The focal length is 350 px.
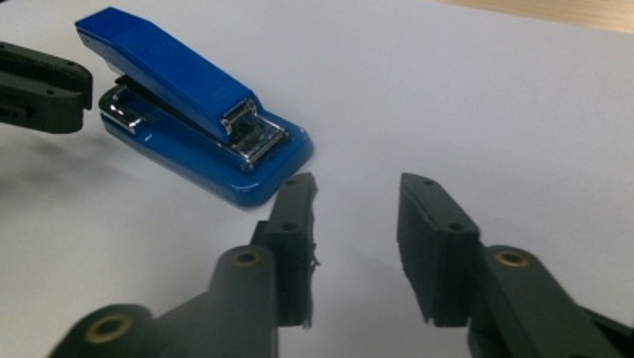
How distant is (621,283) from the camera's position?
115 millimetres

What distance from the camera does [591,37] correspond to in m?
0.21

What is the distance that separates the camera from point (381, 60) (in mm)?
222

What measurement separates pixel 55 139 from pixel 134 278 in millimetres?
129

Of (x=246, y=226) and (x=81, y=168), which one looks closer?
(x=246, y=226)

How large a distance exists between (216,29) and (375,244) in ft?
0.76

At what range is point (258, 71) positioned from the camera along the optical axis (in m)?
0.23

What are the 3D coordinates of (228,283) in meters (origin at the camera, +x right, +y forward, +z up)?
(-0.015, 0.062, -0.018)

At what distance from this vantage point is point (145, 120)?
19.2cm

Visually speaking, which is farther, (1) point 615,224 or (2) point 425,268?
(1) point 615,224

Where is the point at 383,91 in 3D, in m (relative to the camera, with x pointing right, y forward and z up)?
(0.038, 0.201, 0.051)

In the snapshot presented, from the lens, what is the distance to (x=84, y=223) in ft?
0.55

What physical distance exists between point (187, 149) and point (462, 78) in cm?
15.5

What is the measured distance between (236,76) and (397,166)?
13.1 centimetres

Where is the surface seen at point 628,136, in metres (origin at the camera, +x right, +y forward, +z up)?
(0.141, 0.154, 0.019)

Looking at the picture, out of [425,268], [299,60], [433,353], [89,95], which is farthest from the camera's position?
[299,60]

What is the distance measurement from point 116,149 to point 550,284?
0.21 m

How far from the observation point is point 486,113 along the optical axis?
17.7 cm

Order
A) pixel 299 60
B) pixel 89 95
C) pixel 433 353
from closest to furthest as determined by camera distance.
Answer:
pixel 433 353, pixel 89 95, pixel 299 60

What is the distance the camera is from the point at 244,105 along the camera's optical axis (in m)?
0.16

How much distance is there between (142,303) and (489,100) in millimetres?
188

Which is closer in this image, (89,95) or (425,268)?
(425,268)

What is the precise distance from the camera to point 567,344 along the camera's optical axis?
48 millimetres
